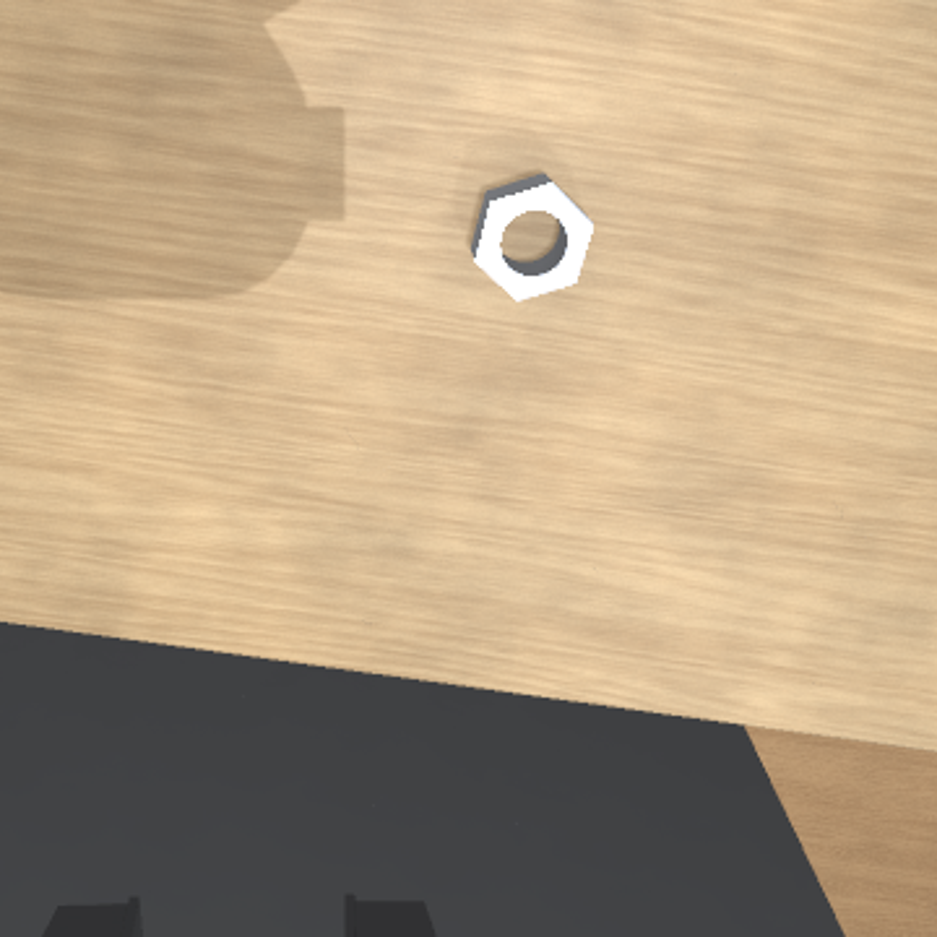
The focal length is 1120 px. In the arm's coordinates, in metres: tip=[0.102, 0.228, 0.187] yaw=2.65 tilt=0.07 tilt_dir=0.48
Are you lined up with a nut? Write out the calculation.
Nut: at (540, 269)
Spot straight below the gripper: (327, 273)
Gap right in the image: about 0.067 m
Gap up in the image: about 0.004 m
Image right, in the arm's axes = (cos(yaw), sin(yaw)) = (cos(2.65), sin(2.65)) = (-0.882, 0.472)
Image up, in the arm's axes = (-sin(yaw), cos(yaw)) = (-0.472, -0.882)
Move = gap right * image right + gap up * image up = 0.067 * (-0.882, 0.472) + 0.004 * (-0.472, -0.882) = (-0.061, 0.028) m
Target = tip + move = (0.102, 0.228) + (-0.061, 0.028) = (0.041, 0.256) m
Length of the move = sqrt((-0.061)^2 + 0.028^2) = 0.067 m
Lined up (within 0.02 m)? 0.067 >= 0.02, so no
